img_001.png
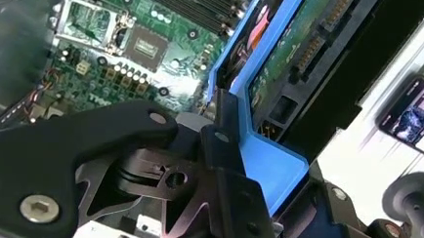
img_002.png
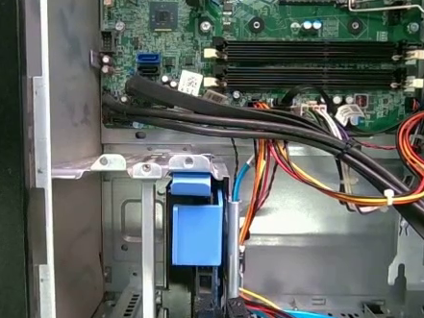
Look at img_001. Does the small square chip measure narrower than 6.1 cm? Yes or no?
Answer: Yes
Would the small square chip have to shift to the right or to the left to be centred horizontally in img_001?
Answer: Right
